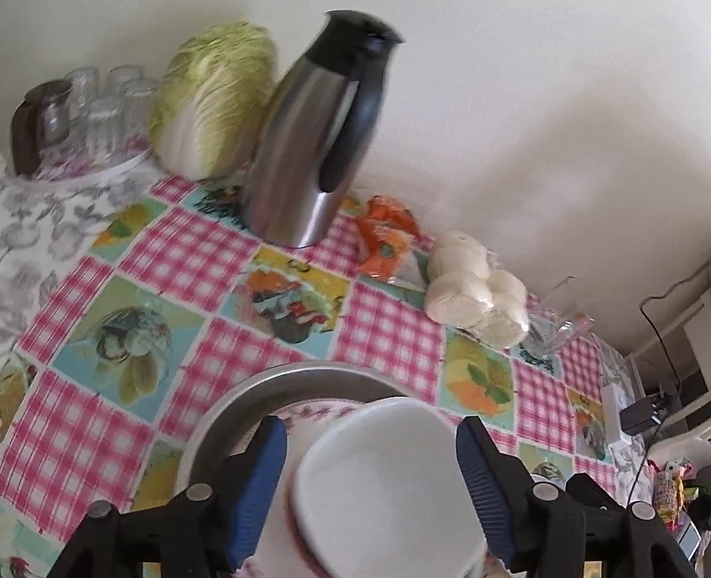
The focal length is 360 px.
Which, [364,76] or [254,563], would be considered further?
[364,76]

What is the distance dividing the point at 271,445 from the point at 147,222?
361 mm

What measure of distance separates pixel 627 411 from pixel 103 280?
749 mm

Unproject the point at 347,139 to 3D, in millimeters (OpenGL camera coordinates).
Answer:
(-8, 126, -280)

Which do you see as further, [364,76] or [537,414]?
[537,414]

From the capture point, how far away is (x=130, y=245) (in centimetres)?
32.8

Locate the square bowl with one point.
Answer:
(391,504)

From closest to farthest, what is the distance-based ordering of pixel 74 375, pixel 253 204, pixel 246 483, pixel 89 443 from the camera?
pixel 246 483
pixel 89 443
pixel 74 375
pixel 253 204

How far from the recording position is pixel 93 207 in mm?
342

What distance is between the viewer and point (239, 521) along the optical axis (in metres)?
0.065

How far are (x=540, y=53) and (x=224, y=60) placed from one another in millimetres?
400

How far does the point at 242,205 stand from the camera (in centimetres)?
41.5

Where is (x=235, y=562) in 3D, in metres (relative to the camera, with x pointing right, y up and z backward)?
(-0.027, -0.057, -0.055)

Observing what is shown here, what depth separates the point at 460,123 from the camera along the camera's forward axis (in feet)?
1.542

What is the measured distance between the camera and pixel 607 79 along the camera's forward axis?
353mm

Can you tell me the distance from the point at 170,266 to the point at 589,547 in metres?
0.384

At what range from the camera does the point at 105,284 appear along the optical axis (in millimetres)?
291

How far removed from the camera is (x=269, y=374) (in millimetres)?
251
